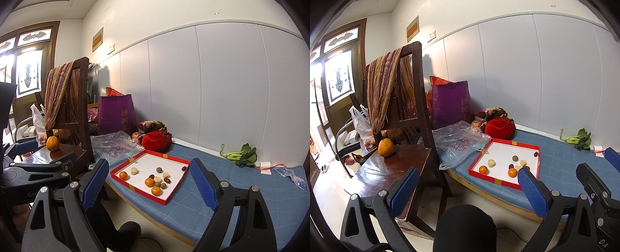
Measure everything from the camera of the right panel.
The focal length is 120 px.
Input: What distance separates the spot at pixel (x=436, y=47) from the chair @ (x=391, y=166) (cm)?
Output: 107.3 cm
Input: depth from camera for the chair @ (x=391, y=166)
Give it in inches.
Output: 15.8 in
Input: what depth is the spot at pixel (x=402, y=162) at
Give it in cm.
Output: 42.4 cm
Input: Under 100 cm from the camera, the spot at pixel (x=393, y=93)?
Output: yep
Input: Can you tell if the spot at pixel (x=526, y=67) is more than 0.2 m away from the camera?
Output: yep
